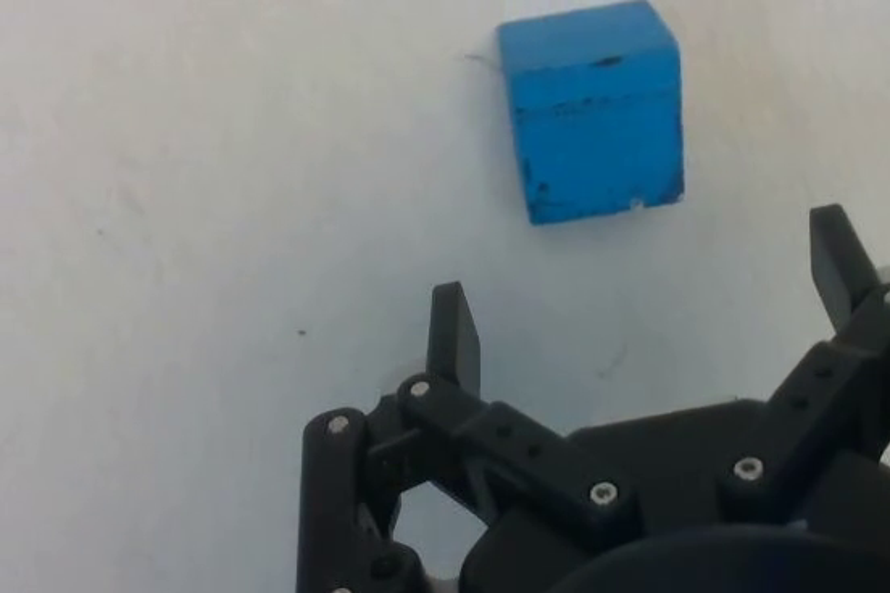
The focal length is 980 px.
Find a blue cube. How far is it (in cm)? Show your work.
Location: (592, 110)
Opposite edges: (514, 125), (681, 97)
Apparent span = sqrt((681 - 514)^2 + (125 - 97)^2) = 169 px
Actual span: about 4.9 cm
Distance = focal length * actual span / apparent span = 980 * 4.9 / 169 = 28.4 cm
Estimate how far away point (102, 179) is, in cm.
34.2
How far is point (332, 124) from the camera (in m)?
0.34
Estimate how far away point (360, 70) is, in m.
0.33
